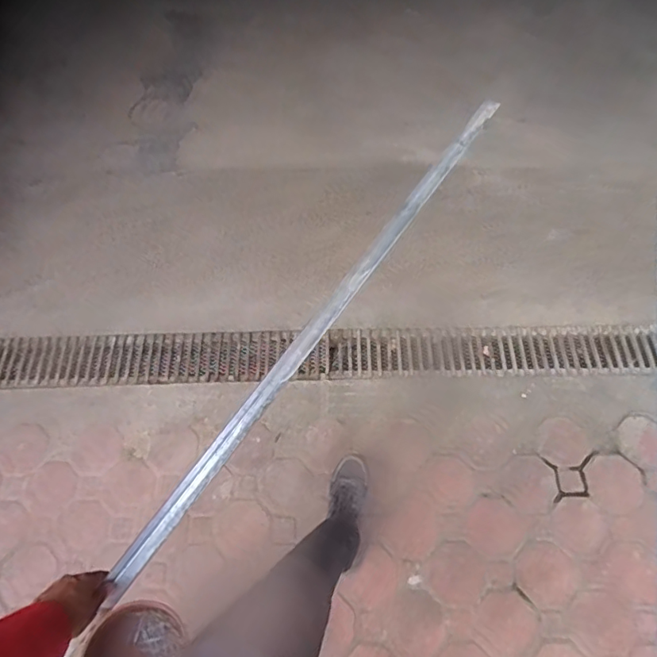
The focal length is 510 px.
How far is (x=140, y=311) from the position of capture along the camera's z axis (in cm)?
179.0

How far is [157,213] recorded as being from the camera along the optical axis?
197.2 centimetres

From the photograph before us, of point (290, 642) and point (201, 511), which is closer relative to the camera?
point (290, 642)

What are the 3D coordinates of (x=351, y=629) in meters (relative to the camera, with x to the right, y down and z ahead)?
(0.058, 0.748, 1.269)

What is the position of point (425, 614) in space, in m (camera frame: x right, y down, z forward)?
(0.244, 0.718, 1.282)

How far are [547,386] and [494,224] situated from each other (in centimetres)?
65.6

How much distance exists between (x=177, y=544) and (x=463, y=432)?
2.848ft

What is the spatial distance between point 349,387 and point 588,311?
827mm

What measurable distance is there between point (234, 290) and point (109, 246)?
540 millimetres

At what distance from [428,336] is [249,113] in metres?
1.226

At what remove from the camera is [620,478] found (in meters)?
1.382

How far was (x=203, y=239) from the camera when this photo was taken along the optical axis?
6.233ft

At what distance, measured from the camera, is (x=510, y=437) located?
1493mm

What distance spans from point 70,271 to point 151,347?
492 mm

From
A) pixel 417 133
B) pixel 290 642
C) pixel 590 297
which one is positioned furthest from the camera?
pixel 417 133

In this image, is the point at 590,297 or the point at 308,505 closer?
the point at 308,505

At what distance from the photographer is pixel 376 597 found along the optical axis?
4.334ft

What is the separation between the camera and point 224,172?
6.678 ft

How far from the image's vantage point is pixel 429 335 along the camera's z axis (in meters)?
1.657

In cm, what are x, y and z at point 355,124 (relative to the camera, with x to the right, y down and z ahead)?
(11.2, -85.5, 214.6)

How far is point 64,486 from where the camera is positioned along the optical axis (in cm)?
149.0

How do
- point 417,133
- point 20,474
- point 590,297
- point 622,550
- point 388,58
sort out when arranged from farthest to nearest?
point 388,58, point 417,133, point 590,297, point 20,474, point 622,550

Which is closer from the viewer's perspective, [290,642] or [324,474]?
[290,642]
